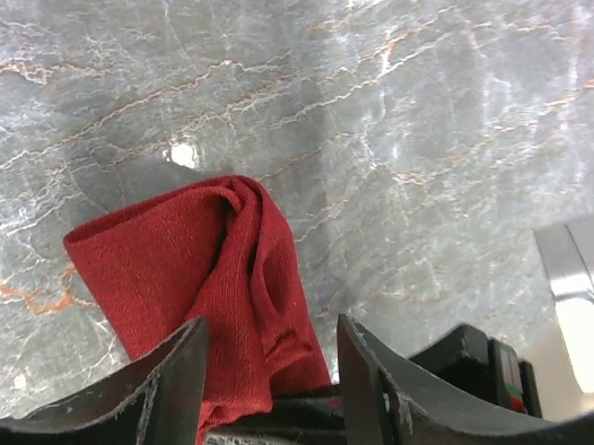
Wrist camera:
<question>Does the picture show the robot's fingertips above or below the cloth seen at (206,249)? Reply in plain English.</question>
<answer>In the picture, the robot's fingertips are below the cloth seen at (206,249).</answer>
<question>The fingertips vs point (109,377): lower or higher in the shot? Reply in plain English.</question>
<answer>The fingertips are higher in the shot.</answer>
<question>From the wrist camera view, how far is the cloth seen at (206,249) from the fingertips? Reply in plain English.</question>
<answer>Estimated at 0.041 m.</answer>
